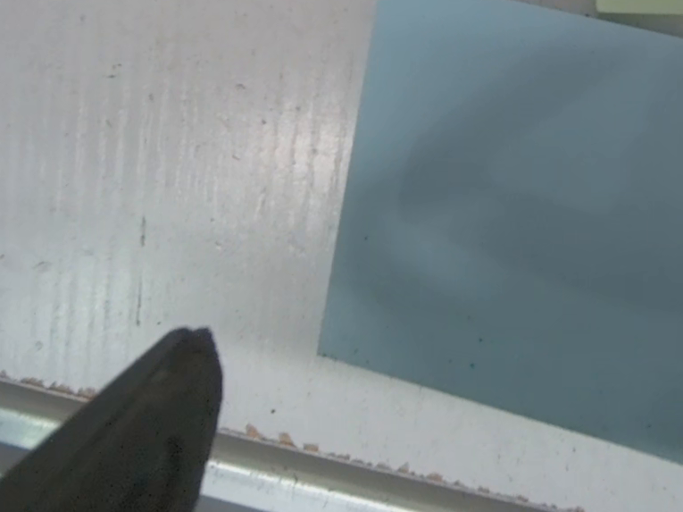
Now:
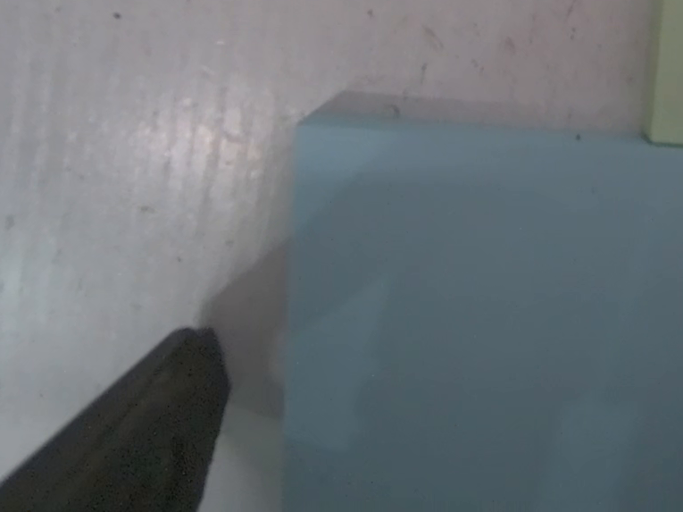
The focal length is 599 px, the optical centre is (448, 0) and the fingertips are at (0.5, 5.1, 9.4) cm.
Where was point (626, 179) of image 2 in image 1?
[597, 49]
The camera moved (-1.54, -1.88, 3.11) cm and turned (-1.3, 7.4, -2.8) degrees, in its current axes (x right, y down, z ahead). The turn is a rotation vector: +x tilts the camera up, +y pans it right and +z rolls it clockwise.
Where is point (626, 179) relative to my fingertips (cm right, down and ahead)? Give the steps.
Same point in image 1: (597, 49)
Lens distortion: small
Without the rotation = (597, 49) rotated by (1.3, -7.4, 2.8) degrees = (515, 40)
Disparity in y = 40 - 179 = -139 px
Pixels from centre = 40 - 0 = 40 px
Depth = (focal length * move down - pixels from centre * move ahead) / disparity = (599 * (-1.88) - 40 * 3.11) / (-139) = (-1126.12 - 124.4) / (-139) = -1250.52 / (-139) = 9.0 cm
Right of the camera ~ 2.7 cm
Down from the camera ~ 2.5 cm
Offset = (right, down, depth) - fingertips = (2.7, 2.5, 9.0) - (0.5, 5.1, 9.4) = (2.2, -2.6, -0.4) cm
Between the fingers? no
